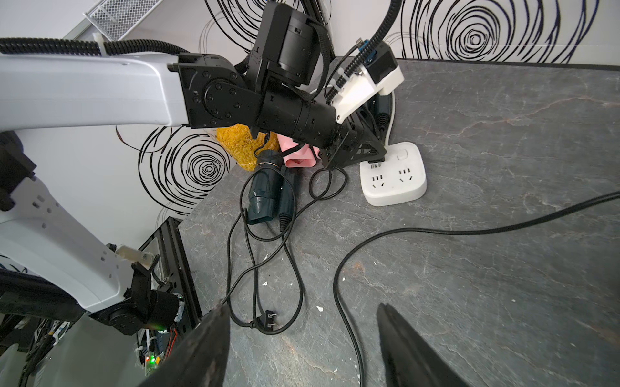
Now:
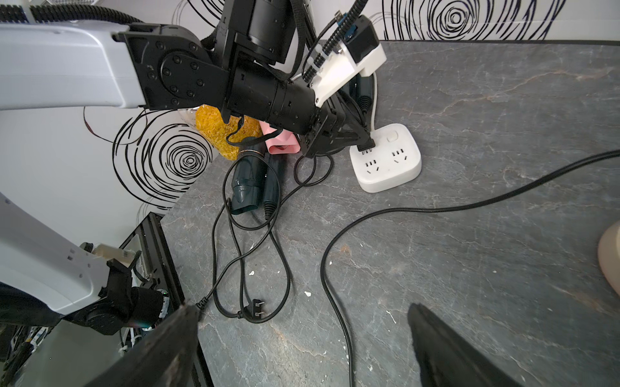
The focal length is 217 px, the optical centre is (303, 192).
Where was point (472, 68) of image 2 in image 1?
[491, 90]
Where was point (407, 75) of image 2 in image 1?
[425, 94]
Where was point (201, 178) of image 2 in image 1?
[218, 186]
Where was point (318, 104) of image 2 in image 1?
[339, 120]
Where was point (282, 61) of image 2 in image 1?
[307, 83]
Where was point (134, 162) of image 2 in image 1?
[157, 169]
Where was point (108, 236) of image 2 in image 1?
[128, 237]
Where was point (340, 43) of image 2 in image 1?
[361, 66]
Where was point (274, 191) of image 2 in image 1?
[290, 204]
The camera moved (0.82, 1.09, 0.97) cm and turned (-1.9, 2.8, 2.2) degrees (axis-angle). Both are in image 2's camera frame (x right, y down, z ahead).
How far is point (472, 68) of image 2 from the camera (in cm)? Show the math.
Match in image 1: (491, 90)
Lens distortion: small, but non-square pixels can throw off triangulation
Estimated depth ~ 37.8 cm
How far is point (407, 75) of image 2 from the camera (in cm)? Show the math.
Match in image 1: (425, 94)
Lens distortion: small, but non-square pixels can throw off triangulation
Estimated depth ~ 44.0 cm
